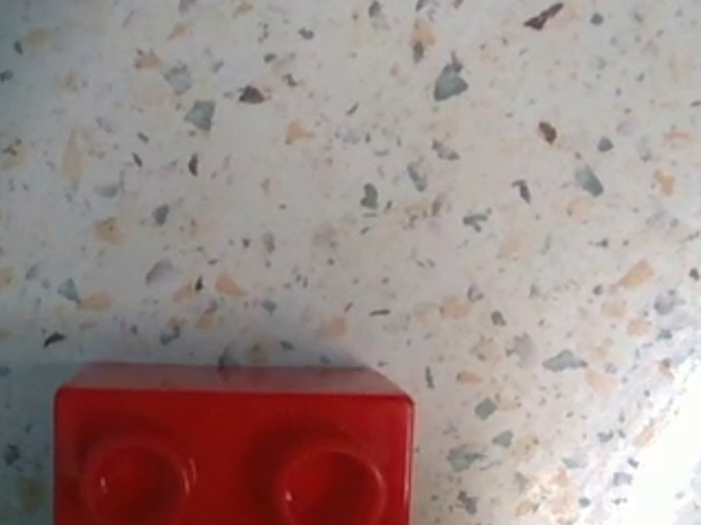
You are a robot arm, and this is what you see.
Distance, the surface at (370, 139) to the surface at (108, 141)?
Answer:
2.8 cm
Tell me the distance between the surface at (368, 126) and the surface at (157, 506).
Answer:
4.5 cm
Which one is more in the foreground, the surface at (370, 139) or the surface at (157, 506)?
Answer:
the surface at (157, 506)
